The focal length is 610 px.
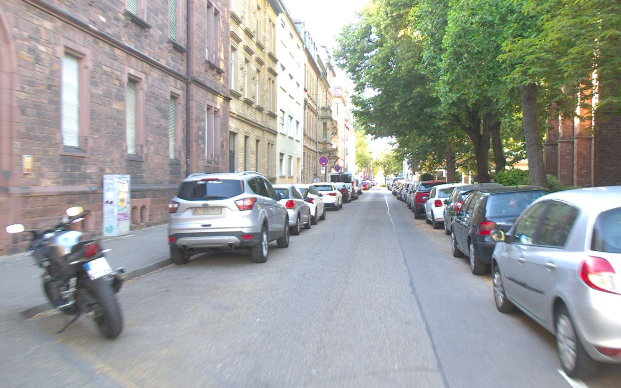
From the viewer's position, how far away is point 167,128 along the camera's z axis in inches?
752

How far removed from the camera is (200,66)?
21588 millimetres

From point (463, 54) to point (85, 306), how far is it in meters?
14.5

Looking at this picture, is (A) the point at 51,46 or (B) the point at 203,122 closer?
(A) the point at 51,46

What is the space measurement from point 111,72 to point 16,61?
4.02m

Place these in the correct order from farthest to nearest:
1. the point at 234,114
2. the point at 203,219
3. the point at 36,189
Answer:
1. the point at 234,114
2. the point at 36,189
3. the point at 203,219

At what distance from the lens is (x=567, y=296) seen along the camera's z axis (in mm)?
4979

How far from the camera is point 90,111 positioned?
46.3 feet

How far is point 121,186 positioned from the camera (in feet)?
48.2

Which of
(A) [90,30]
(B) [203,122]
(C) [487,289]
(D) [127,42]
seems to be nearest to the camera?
(C) [487,289]

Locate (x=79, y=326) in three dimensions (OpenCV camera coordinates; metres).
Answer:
(-2.45, 1.34, 6.61)

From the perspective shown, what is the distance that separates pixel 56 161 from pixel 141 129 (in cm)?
470

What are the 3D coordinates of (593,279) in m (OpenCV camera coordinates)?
(2.22, 0.64, 4.72)

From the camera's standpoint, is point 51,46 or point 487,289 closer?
point 487,289

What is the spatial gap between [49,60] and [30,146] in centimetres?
181

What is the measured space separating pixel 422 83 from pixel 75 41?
22.5 metres

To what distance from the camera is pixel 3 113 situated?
1113 centimetres

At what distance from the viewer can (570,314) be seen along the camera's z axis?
16.7 feet

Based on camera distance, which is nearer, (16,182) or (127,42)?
(16,182)

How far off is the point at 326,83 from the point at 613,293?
66881 mm

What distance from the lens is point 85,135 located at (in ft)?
46.0

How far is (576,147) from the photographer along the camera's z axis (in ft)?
169

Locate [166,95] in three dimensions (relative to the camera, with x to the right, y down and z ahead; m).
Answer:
(-4.43, -2.89, 18.93)
